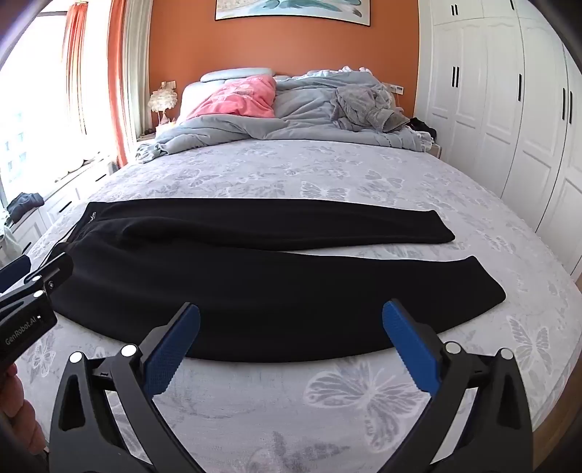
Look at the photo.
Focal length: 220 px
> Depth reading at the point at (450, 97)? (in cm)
~139.8 cm
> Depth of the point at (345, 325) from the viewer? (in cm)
~24.3 cm
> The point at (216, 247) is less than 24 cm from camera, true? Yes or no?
no
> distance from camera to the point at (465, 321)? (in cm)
~23.5 cm
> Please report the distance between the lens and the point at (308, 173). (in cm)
~66.4 cm
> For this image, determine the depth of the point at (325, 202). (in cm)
~48.1 cm
